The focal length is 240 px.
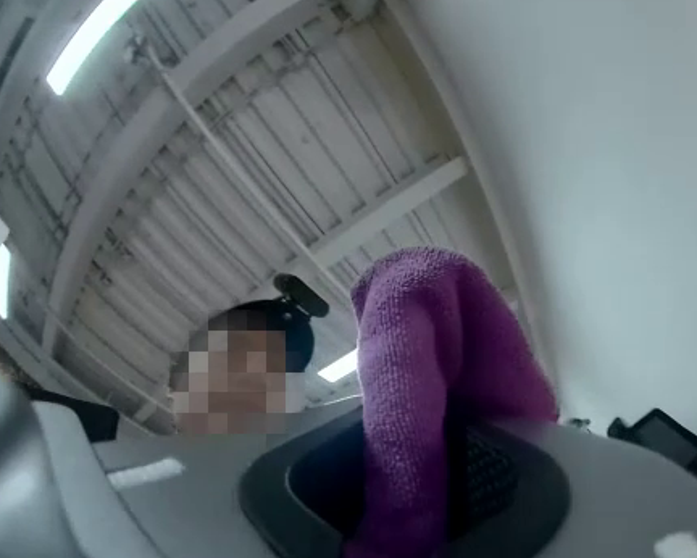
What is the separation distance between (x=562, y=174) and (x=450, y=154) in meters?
0.899

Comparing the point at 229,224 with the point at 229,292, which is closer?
the point at 229,224

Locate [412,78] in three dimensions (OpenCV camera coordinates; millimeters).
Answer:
(345, -1317, 1283)

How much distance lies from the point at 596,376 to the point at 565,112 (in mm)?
2341

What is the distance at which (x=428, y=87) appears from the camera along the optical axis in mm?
1198

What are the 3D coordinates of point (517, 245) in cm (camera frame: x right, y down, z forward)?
(135.8, -27.6, 166.6)

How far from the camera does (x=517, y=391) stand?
0.074 metres

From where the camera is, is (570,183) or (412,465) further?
(570,183)

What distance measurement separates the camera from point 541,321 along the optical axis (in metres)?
2.066

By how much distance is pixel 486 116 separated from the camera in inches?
41.21

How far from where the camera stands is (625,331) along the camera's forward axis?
83.7 cm

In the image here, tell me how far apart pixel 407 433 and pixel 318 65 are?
6.361 feet

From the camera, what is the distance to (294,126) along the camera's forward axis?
1.540 metres

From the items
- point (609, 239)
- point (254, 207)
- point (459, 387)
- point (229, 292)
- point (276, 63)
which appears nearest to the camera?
point (459, 387)

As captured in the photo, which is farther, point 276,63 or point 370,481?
point 276,63

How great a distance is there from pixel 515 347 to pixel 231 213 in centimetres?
204.1

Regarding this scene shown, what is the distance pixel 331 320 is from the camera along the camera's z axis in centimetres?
236.1

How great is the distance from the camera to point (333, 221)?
6.194 feet

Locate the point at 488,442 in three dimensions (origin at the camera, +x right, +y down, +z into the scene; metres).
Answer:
(0.042, 0.054, 0.062)

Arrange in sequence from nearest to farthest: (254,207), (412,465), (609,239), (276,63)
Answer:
(412,465) < (609,239) < (276,63) < (254,207)

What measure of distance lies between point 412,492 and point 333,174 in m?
1.848

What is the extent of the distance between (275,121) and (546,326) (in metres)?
3.095

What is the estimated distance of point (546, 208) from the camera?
1.055 meters
